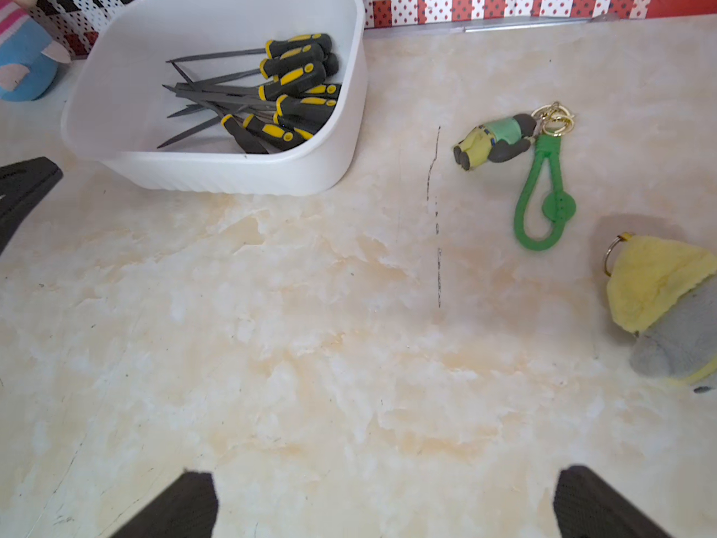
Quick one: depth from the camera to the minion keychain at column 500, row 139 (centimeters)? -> From the viewpoint of this photo, the minion keychain at column 500, row 139 is 26.8 centimeters away.
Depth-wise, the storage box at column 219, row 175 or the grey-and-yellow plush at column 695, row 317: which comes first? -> Between the storage box at column 219, row 175 and the grey-and-yellow plush at column 695, row 317, the one closer to the camera is the grey-and-yellow plush.
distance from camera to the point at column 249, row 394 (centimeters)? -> The point at column 249, row 394 sits 27.1 centimeters from the camera.
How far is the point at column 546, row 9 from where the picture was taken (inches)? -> The camera sees the point at column 546, row 9 at a depth of 13.7 inches.
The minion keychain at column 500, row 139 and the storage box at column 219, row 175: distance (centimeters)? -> The storage box at column 219, row 175 lies at a distance from the minion keychain at column 500, row 139 of about 21.3 centimeters.
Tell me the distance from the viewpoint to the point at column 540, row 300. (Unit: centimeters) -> Along the camera's viewing axis, the point at column 540, row 300 is 24.5 centimeters out.
